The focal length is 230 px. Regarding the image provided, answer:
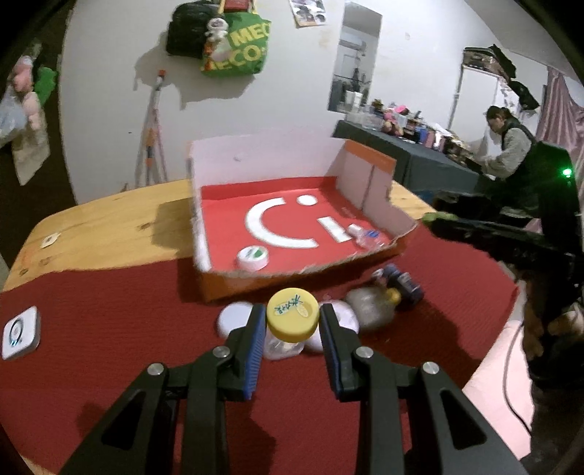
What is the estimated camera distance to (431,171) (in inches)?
35.92

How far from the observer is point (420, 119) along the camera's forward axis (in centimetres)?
122.6

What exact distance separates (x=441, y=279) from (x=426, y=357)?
0.140 m

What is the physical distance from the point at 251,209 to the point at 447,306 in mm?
319

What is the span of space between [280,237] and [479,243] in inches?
9.20

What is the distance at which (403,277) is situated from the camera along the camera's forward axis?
233mm

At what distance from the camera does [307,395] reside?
154 mm

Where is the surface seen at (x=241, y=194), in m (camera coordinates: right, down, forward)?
(-0.087, -0.099, 0.363)

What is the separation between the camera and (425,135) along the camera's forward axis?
1.222 meters

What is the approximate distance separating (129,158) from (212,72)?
702mm

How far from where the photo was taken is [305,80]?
3.446ft

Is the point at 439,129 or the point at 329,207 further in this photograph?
the point at 439,129

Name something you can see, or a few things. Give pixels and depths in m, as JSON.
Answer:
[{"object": "round yellow plastic cap", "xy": [292, 312], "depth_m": 0.117}, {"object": "cardboard box", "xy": [368, 182], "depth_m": 0.350}]

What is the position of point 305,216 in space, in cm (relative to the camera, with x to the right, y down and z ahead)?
(2.0, -5.7, 34.7)

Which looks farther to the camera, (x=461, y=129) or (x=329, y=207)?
(x=461, y=129)

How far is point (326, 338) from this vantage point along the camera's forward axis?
9.5 centimetres

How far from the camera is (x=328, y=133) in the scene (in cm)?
135.2

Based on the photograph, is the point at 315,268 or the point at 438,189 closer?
the point at 315,268
